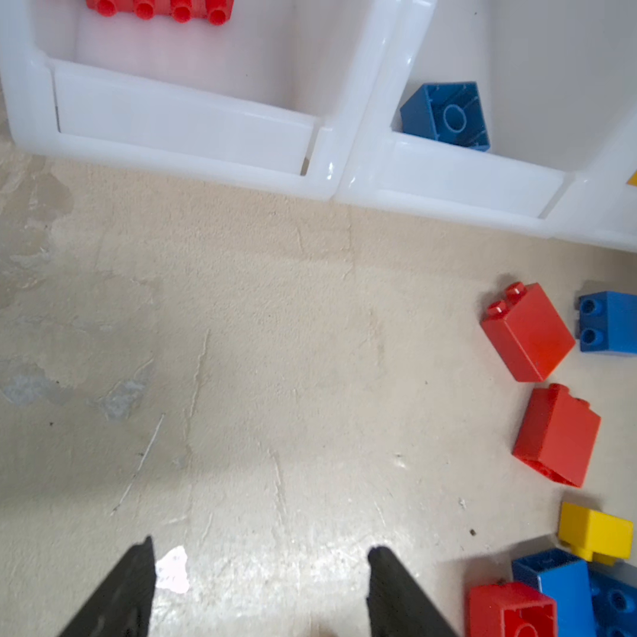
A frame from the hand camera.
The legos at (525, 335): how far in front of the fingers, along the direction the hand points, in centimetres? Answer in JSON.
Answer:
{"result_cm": 12.3}
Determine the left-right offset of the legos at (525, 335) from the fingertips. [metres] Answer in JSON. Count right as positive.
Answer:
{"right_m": 0.139}
